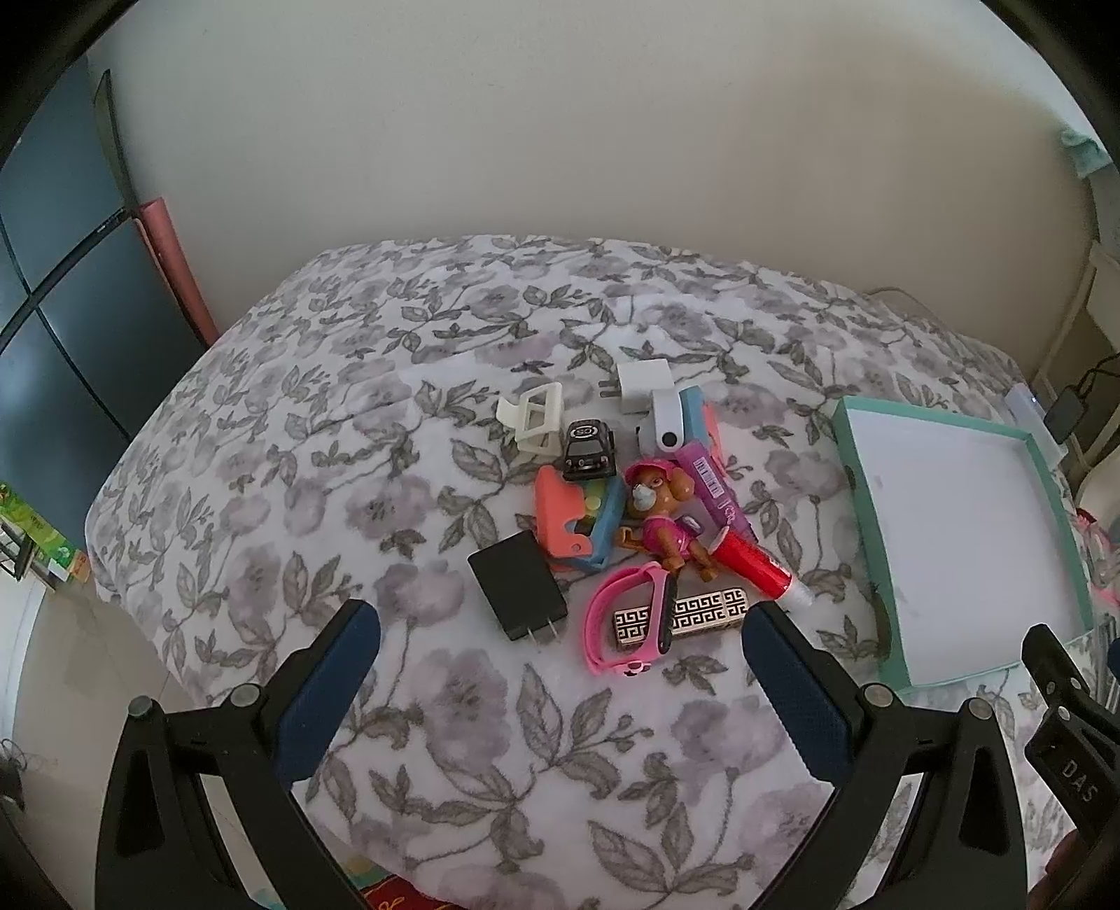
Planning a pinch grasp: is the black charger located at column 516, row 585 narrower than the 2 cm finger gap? no
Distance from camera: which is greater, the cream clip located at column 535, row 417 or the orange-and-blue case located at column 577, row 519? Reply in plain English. Comparing how far the cream clip located at column 535, row 417 and the orange-and-blue case located at column 577, row 519 are from the camera, the farther is the cream clip.
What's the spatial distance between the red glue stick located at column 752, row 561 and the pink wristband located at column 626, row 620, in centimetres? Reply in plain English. Straight-line distance, the red glue stick located at column 752, row 561 to the pink wristband located at column 626, row 620: 8 cm.
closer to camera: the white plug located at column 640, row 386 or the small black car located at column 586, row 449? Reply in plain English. Between the white plug located at column 640, row 386 and the small black car located at column 586, row 449, the one closer to the camera is the small black car.
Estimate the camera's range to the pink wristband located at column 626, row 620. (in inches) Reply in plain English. The pink wristband located at column 626, row 620 is at a depth of 9 in.
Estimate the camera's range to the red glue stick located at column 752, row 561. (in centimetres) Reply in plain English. The depth of the red glue stick located at column 752, row 561 is 23 cm.
